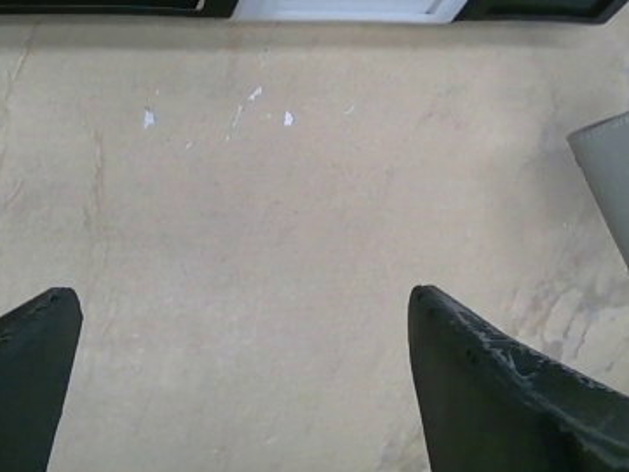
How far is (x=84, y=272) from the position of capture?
29.2cm

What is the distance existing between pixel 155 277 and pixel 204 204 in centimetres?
4.0

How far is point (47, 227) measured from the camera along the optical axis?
28.0 cm

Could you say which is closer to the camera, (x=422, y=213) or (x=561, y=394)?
(x=561, y=394)

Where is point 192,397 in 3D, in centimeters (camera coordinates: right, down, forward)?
(-5.9, 7.8, 33.2)

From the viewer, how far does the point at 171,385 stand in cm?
32.5

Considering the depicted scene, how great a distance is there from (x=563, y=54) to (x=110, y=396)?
1.100 ft

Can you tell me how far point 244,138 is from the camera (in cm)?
32.1

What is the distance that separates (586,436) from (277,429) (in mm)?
304

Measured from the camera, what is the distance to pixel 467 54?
386mm

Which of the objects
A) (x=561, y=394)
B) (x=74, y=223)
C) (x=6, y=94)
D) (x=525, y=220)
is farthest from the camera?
(x=525, y=220)

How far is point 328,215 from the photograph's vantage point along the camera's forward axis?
1.165 feet

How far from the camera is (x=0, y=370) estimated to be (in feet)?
0.34

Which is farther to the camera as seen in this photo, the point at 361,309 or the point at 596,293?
the point at 596,293

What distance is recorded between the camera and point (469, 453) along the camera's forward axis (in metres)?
0.11

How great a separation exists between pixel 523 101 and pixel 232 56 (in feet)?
0.65

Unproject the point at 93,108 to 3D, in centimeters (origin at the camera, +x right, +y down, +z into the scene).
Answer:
(-9.4, -5.4, 28.0)

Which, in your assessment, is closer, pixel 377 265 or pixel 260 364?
pixel 260 364

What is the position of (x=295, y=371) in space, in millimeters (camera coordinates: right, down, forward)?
(-10, 71, 363)

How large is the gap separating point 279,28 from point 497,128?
15.9 centimetres

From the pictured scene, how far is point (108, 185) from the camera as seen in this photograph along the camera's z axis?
291mm

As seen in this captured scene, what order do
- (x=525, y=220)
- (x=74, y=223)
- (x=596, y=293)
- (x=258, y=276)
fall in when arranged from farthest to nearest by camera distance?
(x=596, y=293) → (x=525, y=220) → (x=258, y=276) → (x=74, y=223)

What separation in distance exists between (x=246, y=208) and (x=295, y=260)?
40 mm
